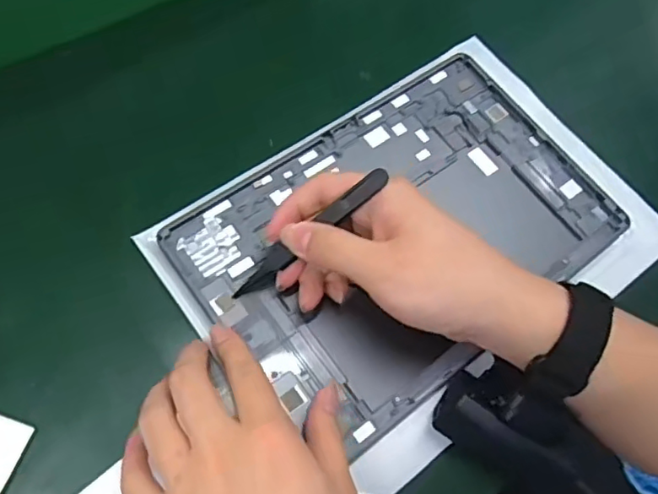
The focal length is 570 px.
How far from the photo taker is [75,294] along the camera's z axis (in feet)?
1.105

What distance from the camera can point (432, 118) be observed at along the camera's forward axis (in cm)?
39.4

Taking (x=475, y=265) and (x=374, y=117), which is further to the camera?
(x=374, y=117)

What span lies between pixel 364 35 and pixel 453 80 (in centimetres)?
8.5

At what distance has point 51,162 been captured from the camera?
1.255 ft

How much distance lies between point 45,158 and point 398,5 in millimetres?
288

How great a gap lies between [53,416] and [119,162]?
0.180 metres

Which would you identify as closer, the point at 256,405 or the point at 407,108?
the point at 256,405

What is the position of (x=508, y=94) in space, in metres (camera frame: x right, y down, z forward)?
(0.127, -0.108, 0.404)

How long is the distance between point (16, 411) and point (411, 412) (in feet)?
0.683

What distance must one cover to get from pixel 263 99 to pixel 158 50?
84 millimetres

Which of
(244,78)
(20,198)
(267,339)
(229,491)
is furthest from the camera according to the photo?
(244,78)

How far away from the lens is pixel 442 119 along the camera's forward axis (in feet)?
1.292

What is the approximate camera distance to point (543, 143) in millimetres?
395

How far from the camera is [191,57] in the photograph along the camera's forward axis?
421mm

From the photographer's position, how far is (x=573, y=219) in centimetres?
37.6

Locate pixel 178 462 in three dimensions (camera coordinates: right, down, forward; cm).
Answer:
(-6.4, 9.2, 24.3)

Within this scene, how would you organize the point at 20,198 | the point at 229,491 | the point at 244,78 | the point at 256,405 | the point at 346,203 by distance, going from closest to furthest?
1. the point at 229,491
2. the point at 256,405
3. the point at 346,203
4. the point at 20,198
5. the point at 244,78

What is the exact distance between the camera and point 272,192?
0.355 metres

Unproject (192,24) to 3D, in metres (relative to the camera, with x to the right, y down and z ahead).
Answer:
(-0.101, -0.164, 0.418)

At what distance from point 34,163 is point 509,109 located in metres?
0.328

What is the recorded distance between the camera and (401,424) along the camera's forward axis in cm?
31.6
